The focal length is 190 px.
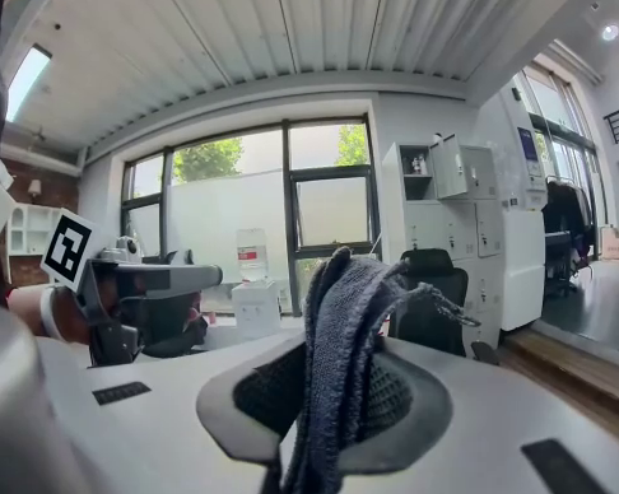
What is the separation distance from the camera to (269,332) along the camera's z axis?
1.537 metres

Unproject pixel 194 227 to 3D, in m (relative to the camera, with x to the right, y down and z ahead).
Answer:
(-1.443, -0.231, 2.251)

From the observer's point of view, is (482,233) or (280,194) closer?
(482,233)

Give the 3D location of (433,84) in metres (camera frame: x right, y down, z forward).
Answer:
(1.352, -1.815, 1.478)

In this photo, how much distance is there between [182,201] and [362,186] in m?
2.261

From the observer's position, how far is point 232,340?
1.812 meters

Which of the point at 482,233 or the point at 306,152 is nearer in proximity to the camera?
the point at 482,233

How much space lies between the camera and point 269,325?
5.035 feet

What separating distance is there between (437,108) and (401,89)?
0.478 meters

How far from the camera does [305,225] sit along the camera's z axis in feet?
7.171

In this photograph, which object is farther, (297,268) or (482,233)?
(297,268)

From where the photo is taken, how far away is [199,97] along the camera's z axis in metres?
1.746

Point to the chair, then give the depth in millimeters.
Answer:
(433, 279), 1096 millimeters

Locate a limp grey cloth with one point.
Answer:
(343,364)

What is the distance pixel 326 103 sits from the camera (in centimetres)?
175.3

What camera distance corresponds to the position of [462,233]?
119.8 centimetres

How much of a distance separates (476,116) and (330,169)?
198.2 cm

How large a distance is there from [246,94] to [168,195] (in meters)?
1.638

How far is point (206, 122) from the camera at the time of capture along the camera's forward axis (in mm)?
1897
